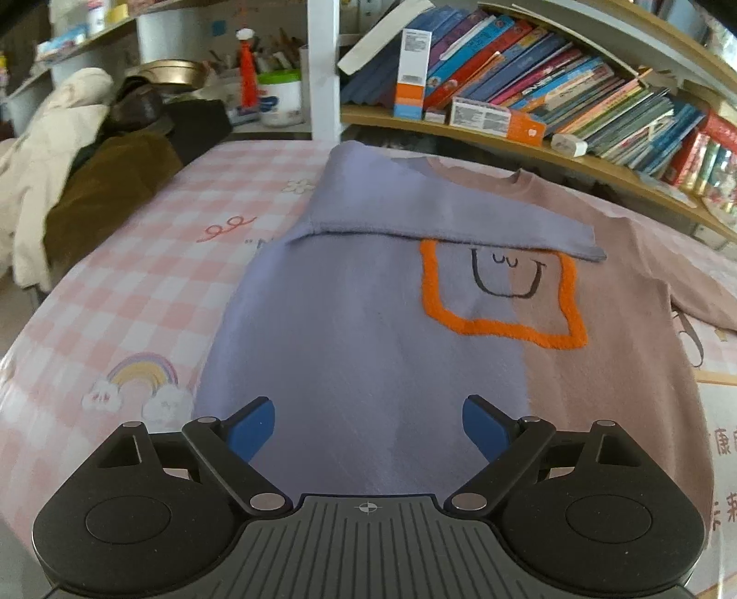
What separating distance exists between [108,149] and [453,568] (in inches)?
20.89

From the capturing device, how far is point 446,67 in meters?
0.415

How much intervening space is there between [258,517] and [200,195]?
1.313 ft

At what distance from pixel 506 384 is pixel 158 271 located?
29.5 centimetres

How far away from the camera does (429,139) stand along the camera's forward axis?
56.0 centimetres

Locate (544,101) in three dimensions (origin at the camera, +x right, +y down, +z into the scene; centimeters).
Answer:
(27.6, -34.3, 41.5)

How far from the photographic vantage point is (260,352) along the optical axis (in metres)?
0.203

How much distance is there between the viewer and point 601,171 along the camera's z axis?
410 millimetres

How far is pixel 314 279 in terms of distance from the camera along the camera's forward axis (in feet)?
0.820

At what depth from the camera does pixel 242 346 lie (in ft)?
0.675

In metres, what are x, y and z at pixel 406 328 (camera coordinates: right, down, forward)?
(0.023, 0.007, 0.223)

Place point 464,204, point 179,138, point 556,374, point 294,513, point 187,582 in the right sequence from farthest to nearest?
1. point 179,138
2. point 464,204
3. point 556,374
4. point 294,513
5. point 187,582

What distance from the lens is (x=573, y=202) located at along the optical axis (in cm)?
36.2

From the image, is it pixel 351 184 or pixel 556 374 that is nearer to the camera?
pixel 556 374

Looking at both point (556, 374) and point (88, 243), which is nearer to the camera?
point (556, 374)

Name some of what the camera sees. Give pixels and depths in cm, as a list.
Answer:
- pink checked worktop (152, 286): 25.5 cm

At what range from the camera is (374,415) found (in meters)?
0.181

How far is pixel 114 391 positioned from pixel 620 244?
0.502 m
